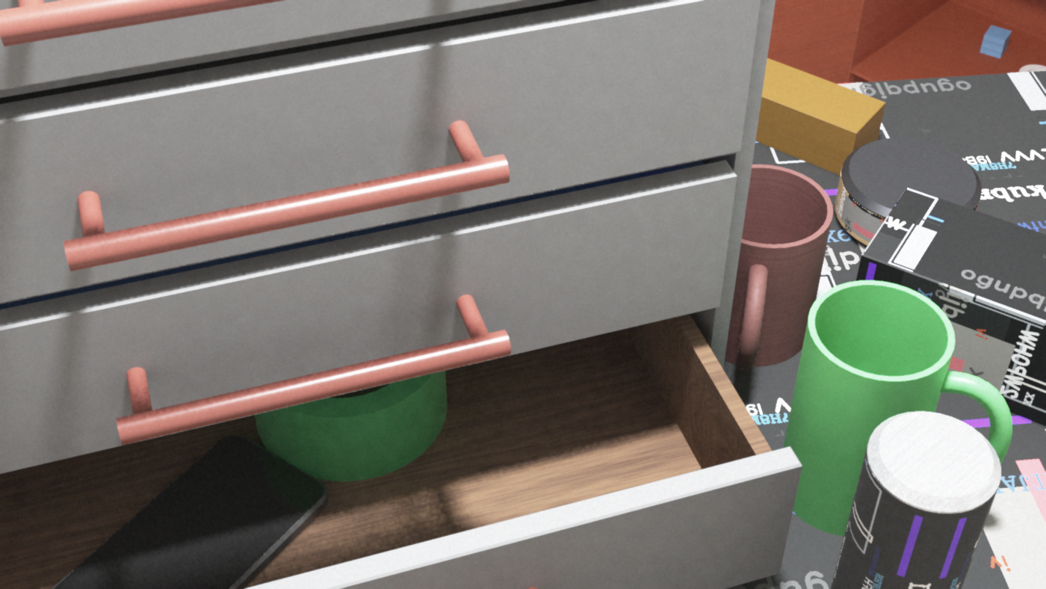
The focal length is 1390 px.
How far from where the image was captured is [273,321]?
22.87 inches

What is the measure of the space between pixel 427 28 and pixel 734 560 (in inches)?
11.52

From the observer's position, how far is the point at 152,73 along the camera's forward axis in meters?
0.64

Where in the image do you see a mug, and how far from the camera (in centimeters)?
[777, 267], 72.9 centimeters

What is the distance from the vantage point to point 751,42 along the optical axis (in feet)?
1.85

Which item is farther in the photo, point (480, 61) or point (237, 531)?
point (237, 531)

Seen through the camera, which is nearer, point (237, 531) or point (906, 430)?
point (906, 430)

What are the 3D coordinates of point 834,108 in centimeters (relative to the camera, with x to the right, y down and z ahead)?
(20.2, -12.0, 89.9)

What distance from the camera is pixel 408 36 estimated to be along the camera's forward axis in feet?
1.71

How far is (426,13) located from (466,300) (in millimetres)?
143

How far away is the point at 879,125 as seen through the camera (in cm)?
91.4

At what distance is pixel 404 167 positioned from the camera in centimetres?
54.9

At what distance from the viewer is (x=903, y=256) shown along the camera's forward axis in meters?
0.74

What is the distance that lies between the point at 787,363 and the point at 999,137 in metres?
0.28

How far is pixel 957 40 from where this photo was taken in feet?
6.36

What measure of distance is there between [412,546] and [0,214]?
0.687 ft

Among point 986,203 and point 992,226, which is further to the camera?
point 986,203

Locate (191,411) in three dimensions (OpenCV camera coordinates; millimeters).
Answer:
(-133, 47, 554)
